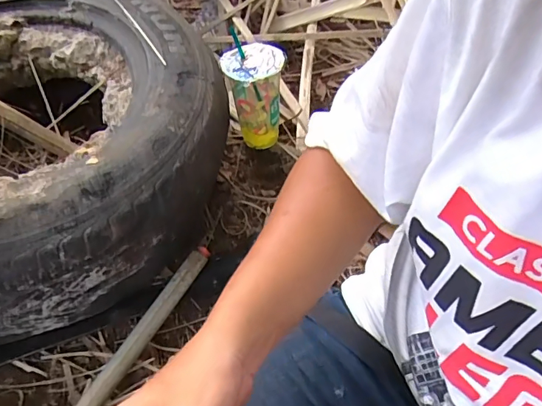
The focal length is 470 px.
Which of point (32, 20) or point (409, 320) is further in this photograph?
point (32, 20)

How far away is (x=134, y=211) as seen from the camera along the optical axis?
1.585 ft

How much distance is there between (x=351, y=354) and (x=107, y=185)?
300mm

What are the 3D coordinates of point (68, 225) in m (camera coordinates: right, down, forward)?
(-0.202, 0.022, 0.453)

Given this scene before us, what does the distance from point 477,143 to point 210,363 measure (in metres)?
0.195

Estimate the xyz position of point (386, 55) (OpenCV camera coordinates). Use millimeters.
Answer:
(71, -91, 294)

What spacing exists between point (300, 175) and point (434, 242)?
126mm

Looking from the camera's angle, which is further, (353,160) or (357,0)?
(357,0)

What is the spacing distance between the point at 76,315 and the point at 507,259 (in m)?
0.469

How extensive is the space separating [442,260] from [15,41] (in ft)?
2.337

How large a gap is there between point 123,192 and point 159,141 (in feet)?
0.251

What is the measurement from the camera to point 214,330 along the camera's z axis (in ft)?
0.981

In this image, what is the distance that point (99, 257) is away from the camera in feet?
1.570

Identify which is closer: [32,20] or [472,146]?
[472,146]

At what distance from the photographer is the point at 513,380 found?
1.006 feet

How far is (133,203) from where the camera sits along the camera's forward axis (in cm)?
48.5

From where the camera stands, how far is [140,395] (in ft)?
0.907

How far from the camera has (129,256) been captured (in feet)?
1.664

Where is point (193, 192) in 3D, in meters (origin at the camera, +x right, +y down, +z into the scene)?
(-0.093, -0.012, 0.555)

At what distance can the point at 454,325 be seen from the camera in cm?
30.8

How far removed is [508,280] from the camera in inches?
10.31

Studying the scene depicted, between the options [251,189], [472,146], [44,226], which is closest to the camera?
[472,146]

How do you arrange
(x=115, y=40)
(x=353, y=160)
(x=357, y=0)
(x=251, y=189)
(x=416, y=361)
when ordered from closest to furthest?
(x=353, y=160) < (x=416, y=361) < (x=115, y=40) < (x=251, y=189) < (x=357, y=0)
